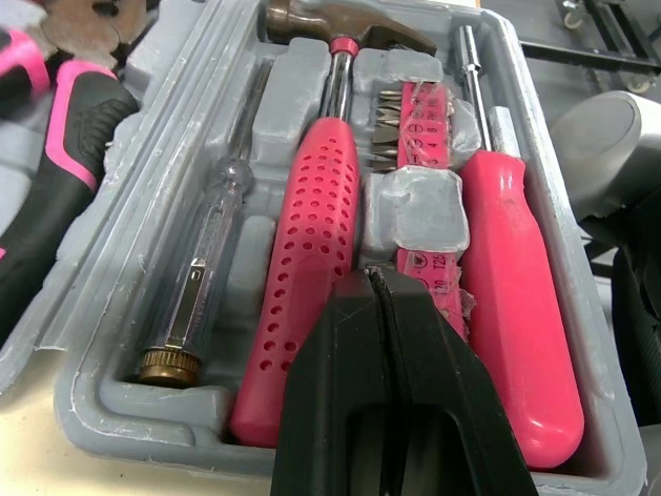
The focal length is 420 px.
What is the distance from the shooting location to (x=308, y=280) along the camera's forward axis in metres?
0.099

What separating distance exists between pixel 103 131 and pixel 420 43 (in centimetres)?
12.7

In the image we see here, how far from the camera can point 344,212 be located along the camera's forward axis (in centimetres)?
11.3

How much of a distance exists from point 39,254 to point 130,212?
0.023m

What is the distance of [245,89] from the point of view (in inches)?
5.40

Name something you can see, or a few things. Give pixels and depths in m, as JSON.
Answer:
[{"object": "hammer", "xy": [316, 261], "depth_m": 0.102}]

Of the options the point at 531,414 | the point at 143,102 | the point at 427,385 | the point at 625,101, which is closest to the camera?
the point at 427,385

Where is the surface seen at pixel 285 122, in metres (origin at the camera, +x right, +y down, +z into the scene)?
(-0.014, -0.039, 0.127)

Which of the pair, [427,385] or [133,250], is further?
[133,250]

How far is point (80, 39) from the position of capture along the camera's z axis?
0.138 m

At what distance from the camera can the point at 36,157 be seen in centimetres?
11.3

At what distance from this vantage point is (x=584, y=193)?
27.6cm

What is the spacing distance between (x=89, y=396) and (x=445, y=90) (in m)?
0.144

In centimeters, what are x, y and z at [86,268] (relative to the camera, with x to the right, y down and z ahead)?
(-5.6, 0.5, 9.4)

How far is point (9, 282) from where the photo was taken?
9.2 centimetres

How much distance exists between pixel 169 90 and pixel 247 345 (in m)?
0.088

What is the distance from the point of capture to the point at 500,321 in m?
0.096
